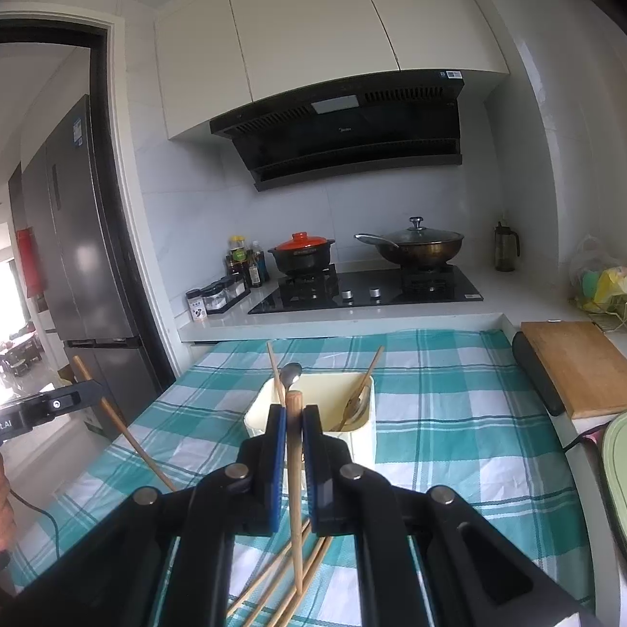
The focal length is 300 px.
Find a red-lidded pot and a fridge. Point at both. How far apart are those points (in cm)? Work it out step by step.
Red-lidded pot: at (306, 253), depth ≈ 98.5 cm
Fridge: at (97, 310), depth ≈ 105.4 cm
Offset across the image ≈ 88.6 cm
Depth offset = 105.4 - 98.5 = 6.9 cm
Straight-line distance = sqrt(offset across the image^2 + depth offset^2) = sqrt(88.6^2 + 6.9^2) = 88.9 cm
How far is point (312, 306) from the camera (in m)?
0.936
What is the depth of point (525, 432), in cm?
34.7
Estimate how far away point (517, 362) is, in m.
0.495
